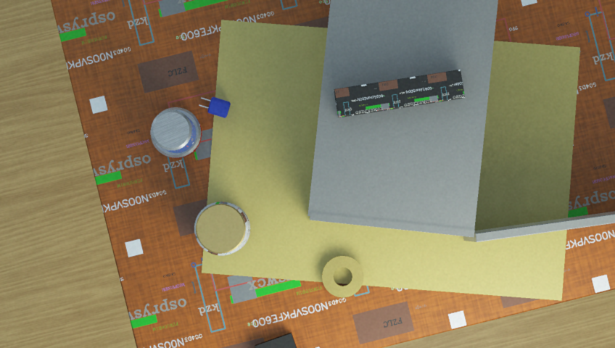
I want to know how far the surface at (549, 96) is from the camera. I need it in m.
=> 3.14
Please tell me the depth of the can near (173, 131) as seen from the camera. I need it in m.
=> 2.98
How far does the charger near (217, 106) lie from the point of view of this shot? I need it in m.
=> 3.11
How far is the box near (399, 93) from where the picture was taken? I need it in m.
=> 2.86
